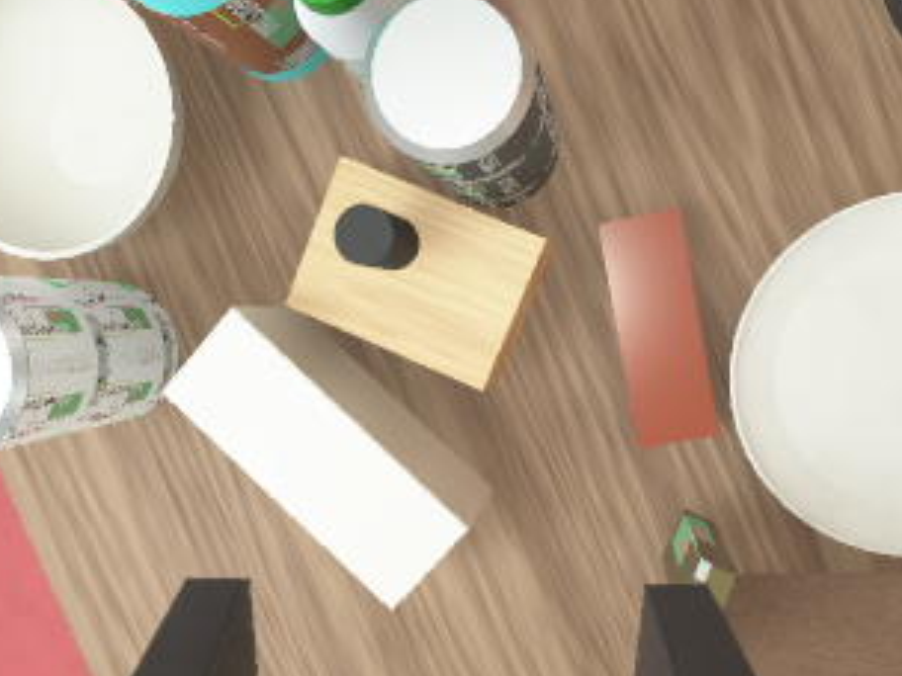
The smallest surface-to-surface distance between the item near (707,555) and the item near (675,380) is 32 millimeters.
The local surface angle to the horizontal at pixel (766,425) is 21 deg.
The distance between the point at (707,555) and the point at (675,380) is 82 millimeters.
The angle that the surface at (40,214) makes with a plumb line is 47 deg.
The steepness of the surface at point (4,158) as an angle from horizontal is 39 deg.
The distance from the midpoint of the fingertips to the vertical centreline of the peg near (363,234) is 99 millimeters.
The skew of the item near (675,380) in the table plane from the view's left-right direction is 79 deg.
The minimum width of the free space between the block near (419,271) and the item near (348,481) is 8 millimeters.
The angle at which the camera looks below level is 80 deg.
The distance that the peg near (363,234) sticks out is 46 millimeters.
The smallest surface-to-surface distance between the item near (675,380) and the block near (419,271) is 20 millimeters.
